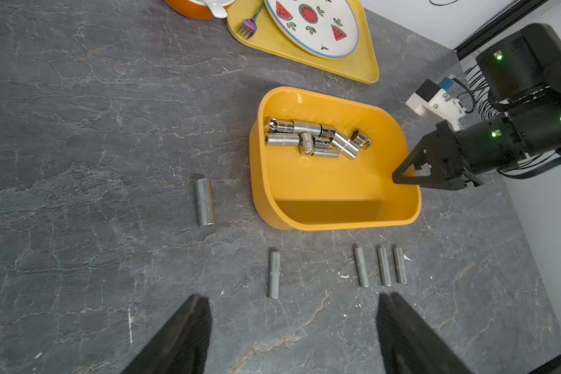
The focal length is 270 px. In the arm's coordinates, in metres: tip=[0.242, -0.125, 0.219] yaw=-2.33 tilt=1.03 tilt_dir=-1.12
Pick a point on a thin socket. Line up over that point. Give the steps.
Thin socket: at (204, 183)
Spot straight below the gripper: (182, 299)
Offset right in the picture ≈ 0.003 m
Offset up in the picture ≈ 0.105 m
Picture right, in the arm's axes = (cos(yaw), sin(yaw)) = (cos(-2.33), sin(-2.33)) = (-0.688, -0.725)
Picture up, in the arm's axes = (-sin(yaw), cos(yaw)) = (0.725, -0.688)
Move = offset right × picture right + offset up × picture up = 0.003 × (-0.688, -0.725) + 0.105 × (0.725, -0.688) = (0.074, -0.074) m
Goal = tip + move = (0.242, -0.125) + (0.074, -0.074) = (0.316, -0.199) m
Length of the move = √(0.074² + (-0.074)²) = 0.105 m
Lined up already (within 0.02 m)? 0.105 ≥ 0.02, so no
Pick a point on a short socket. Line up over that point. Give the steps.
Short socket: at (359, 137)
Spot straight below the gripper: (182, 299)
Offset right in the picture ≈ 0.230 m
Offset up in the picture ≈ 0.213 m
Picture right, in the arm's axes = (cos(yaw), sin(yaw)) = (cos(-2.33), sin(-2.33)) = (-0.688, -0.725)
Picture up, in the arm's axes = (-sin(yaw), cos(yaw)) = (0.725, -0.688)
Move = offset right × picture right + offset up × picture up = 0.230 × (-0.688, -0.725) + 0.213 × (0.725, -0.688) = (-0.004, -0.313) m
Goal = tip + move = (0.242, -0.125) + (-0.004, -0.313) = (0.238, -0.438) m
Length of the move = √((-0.004)² + (-0.313)²) = 0.313 m
Lined up already (within 0.02 m)? 0.313 ≥ 0.02, so no
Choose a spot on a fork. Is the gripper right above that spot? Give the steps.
Fork: at (248, 27)
Spot straight below the gripper: (182, 299)
Offset right in the picture ≈ 0.037 m
Offset up in the picture ≈ 0.352 m
Picture right, in the arm's axes = (cos(yaw), sin(yaw)) = (cos(-2.33), sin(-2.33)) = (-0.688, -0.725)
Picture up, in the arm's axes = (-sin(yaw), cos(yaw)) = (0.725, -0.688)
Move = offset right × picture right + offset up × picture up = 0.037 × (-0.688, -0.725) + 0.352 × (0.725, -0.688) = (0.230, -0.269) m
Goal = tip + move = (0.242, -0.125) + (0.230, -0.269) = (0.472, -0.394) m
Length of the move = √(0.230² + (-0.269)²) = 0.354 m
Lined up (within 0.02 m)? 0.354 ≥ 0.02, so no
